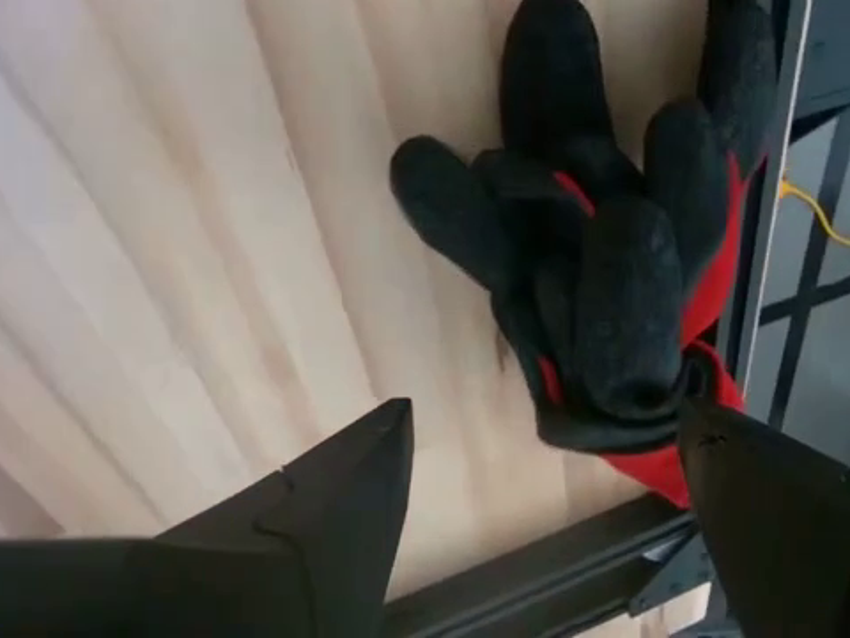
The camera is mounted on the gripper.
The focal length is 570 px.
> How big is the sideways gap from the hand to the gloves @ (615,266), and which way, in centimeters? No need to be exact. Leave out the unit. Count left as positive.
-2
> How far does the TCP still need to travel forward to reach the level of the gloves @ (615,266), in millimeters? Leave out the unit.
42
